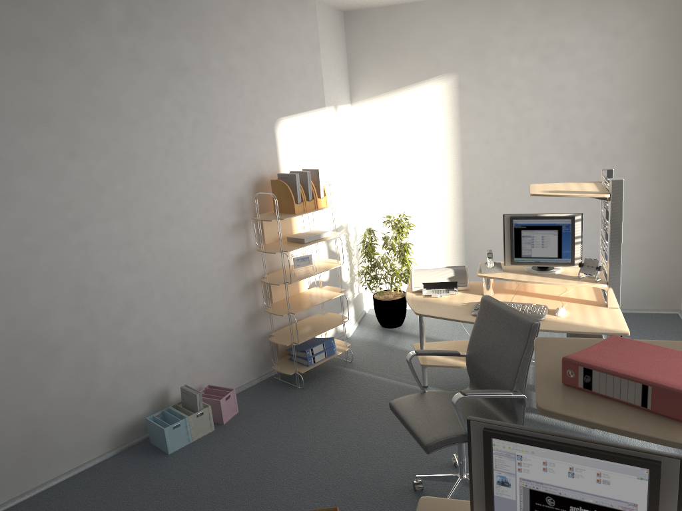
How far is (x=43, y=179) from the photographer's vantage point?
11.5 feet

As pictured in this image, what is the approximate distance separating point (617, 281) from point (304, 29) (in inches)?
121

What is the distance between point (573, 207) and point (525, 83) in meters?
1.23

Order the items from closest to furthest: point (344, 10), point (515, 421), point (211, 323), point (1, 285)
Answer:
point (515, 421) < point (1, 285) < point (211, 323) < point (344, 10)

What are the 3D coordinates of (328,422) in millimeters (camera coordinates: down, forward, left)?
(1181, 4163, 92)

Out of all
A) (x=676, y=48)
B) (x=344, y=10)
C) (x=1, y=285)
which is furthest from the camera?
(x=344, y=10)

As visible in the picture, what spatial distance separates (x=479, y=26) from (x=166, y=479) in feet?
14.7

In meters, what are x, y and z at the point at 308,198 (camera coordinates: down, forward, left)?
(-0.45, 4.62, 0.26)

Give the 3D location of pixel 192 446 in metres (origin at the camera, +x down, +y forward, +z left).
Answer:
(1.30, 4.02, 1.01)

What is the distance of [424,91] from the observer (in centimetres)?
560

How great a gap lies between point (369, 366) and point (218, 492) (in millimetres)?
1805

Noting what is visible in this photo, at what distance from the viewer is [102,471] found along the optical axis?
3.84 m

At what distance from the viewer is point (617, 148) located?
5.26m

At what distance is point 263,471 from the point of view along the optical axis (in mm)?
3677

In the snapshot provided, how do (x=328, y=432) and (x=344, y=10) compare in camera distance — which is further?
(x=344, y=10)

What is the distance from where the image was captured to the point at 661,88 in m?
5.03

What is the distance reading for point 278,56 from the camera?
4673mm

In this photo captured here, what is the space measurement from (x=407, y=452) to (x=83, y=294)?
229 cm

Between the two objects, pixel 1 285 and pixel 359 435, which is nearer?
pixel 1 285

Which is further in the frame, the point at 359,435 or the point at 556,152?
the point at 556,152

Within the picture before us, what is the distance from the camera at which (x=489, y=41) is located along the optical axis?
209 inches

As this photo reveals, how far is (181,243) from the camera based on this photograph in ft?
13.9

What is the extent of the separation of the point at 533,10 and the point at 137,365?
4.37 metres
